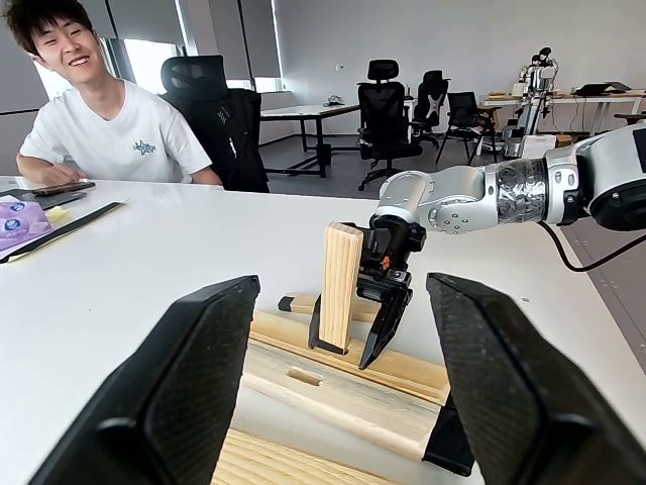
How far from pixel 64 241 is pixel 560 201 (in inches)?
29.49

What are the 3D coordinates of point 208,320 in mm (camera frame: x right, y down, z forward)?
(-28, 13, 68)

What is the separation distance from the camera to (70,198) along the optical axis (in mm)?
783

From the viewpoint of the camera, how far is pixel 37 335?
336 mm

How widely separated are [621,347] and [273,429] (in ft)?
1.045

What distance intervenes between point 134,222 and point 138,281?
0.862ft

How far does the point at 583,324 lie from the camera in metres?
0.307

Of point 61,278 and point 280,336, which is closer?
point 280,336

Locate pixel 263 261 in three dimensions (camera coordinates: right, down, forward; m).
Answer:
(-0.103, -0.001, 0.457)

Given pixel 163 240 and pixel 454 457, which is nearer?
pixel 454 457

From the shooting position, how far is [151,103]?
0.967 m

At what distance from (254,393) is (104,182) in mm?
999

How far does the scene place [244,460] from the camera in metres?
0.189

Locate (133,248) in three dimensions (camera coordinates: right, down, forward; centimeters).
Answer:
(-33.6, -2.4, 51.8)

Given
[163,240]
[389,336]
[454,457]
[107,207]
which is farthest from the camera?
[107,207]

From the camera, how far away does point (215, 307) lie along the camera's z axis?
0.072 m

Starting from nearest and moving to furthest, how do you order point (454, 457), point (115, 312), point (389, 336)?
point (454, 457) → point (389, 336) → point (115, 312)

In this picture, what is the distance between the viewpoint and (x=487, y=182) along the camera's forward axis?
0.300 m

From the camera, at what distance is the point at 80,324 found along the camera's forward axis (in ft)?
1.150

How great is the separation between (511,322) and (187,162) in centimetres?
119.1

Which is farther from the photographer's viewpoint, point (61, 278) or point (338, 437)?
point (61, 278)

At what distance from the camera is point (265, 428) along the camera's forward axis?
0.233 m

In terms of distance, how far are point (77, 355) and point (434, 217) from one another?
1.280 ft
